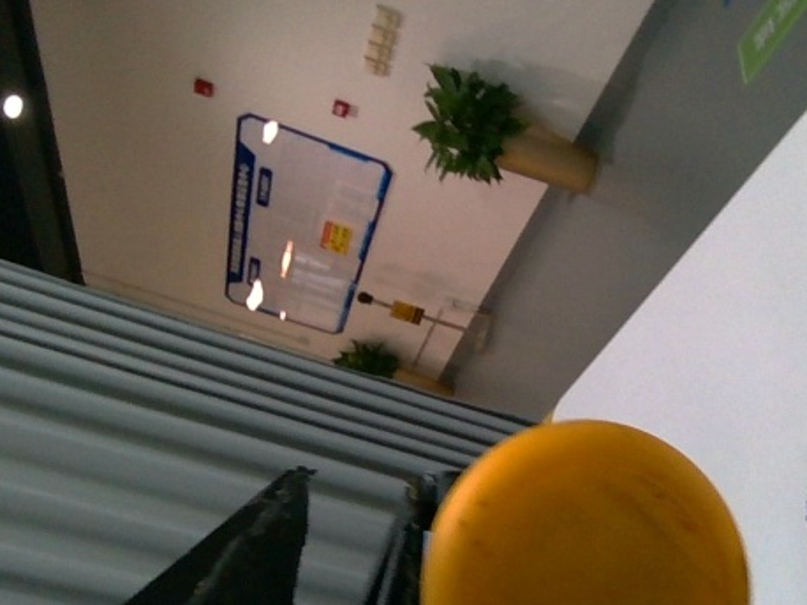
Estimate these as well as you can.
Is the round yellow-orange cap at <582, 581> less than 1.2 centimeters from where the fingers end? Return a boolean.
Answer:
False
